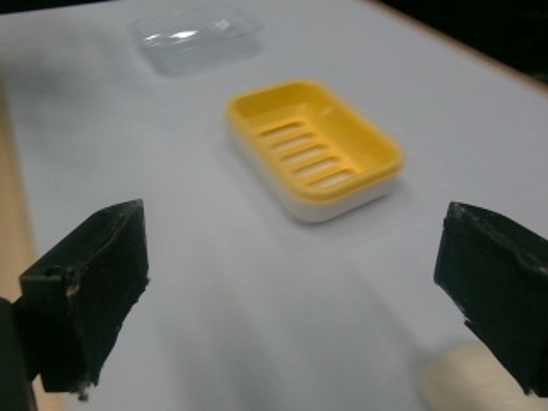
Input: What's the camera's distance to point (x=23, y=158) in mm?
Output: 291 mm
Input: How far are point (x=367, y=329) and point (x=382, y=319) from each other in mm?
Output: 12 mm
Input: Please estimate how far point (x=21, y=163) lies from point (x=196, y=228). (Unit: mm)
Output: 160 mm
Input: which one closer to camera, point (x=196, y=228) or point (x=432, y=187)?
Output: Point (x=196, y=228)
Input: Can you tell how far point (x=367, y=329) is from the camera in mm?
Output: 216 mm
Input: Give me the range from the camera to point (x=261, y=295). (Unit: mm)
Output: 225 mm
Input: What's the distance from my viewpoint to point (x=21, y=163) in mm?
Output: 287 mm
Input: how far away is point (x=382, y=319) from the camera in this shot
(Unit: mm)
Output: 220 mm
